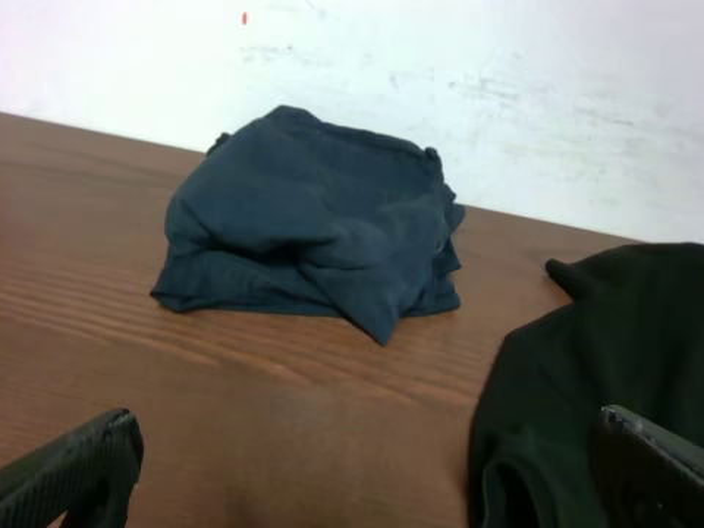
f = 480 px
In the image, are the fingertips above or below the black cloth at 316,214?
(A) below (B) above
(A)

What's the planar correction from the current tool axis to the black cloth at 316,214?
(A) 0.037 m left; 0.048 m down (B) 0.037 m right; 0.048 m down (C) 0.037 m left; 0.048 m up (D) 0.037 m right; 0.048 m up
(A)

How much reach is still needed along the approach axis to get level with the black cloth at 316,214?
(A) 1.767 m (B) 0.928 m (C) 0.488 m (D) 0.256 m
(D)

